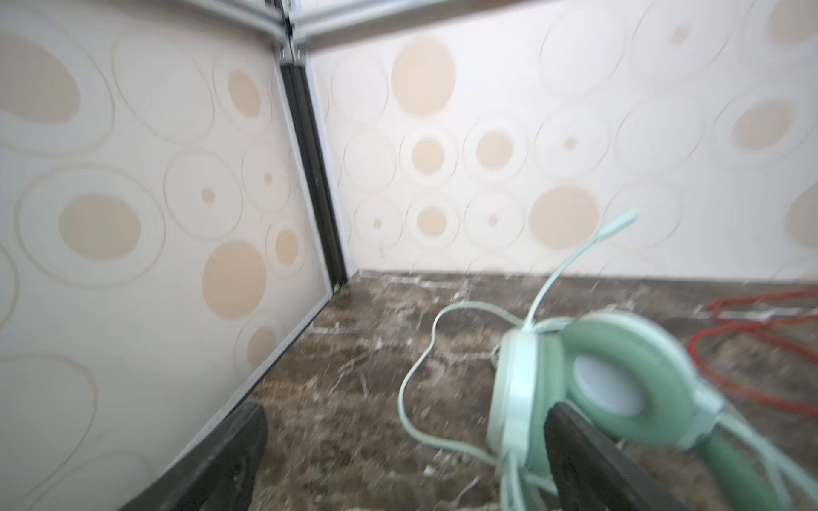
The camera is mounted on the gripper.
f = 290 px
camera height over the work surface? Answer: 0.258 meters
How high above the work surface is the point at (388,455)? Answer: 0.000 meters
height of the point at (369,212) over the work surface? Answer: 0.113 meters
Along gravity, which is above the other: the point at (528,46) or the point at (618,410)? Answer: the point at (528,46)
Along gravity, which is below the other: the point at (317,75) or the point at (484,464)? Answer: the point at (484,464)
